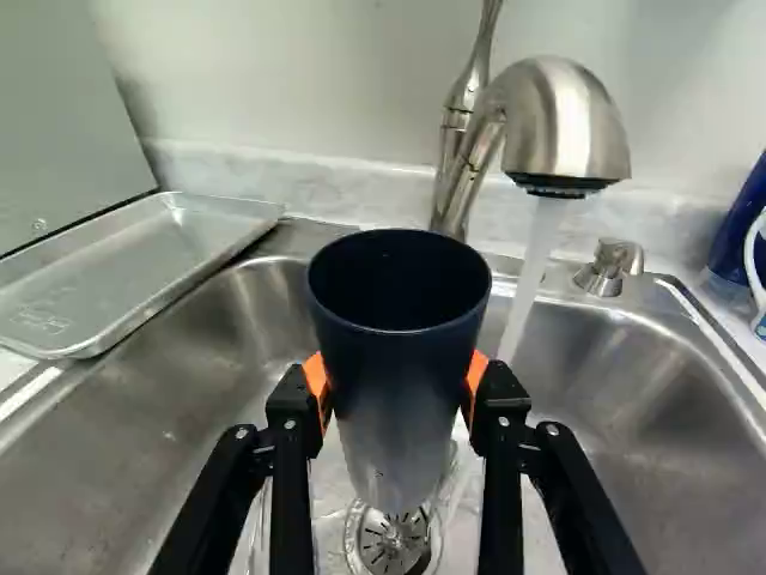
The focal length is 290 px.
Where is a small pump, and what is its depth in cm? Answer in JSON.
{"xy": [609, 267], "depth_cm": 33.2}
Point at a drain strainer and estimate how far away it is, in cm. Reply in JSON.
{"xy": [394, 543], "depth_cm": 32.4}
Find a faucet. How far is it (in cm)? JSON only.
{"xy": [563, 120], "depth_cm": 11.5}
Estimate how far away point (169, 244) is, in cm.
38.9
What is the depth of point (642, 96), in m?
0.323
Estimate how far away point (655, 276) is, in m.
0.382
